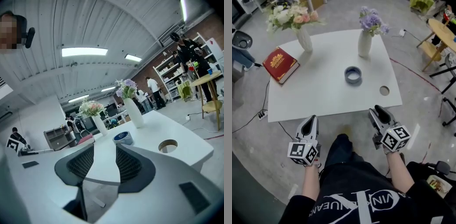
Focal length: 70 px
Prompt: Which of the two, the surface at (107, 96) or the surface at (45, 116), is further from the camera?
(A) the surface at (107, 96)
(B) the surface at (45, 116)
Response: A

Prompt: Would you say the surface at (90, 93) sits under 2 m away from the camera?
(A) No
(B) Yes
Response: A

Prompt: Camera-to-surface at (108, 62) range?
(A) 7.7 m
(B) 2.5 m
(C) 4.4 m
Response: B

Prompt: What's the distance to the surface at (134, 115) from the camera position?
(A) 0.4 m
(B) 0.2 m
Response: A

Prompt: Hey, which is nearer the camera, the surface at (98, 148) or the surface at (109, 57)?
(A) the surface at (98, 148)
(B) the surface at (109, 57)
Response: A

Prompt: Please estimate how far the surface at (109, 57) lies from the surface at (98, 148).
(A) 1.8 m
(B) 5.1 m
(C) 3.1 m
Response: C

